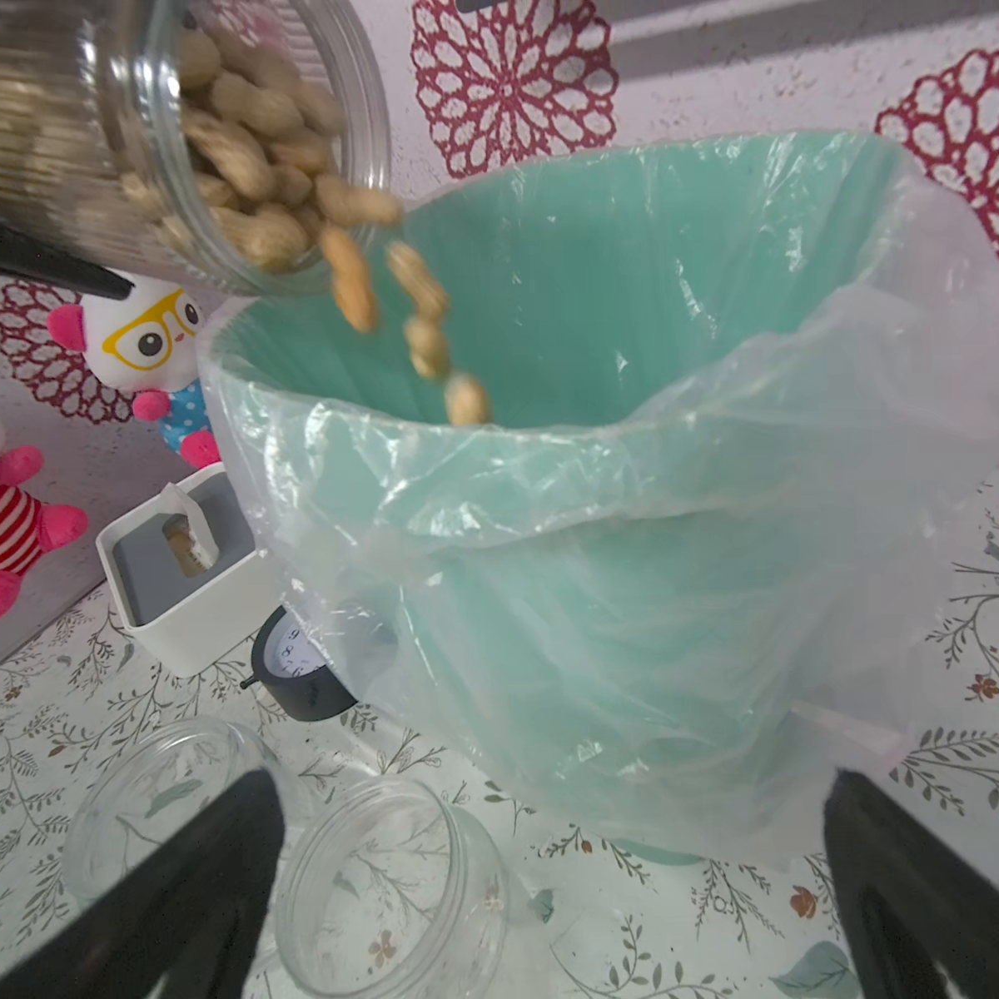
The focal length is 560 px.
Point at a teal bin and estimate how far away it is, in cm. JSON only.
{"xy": [613, 584], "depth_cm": 12.4}
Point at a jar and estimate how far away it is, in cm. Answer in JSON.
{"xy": [14, 98], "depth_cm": 12.8}
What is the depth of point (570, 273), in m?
0.305
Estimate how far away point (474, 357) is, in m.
0.300
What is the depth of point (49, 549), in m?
0.526
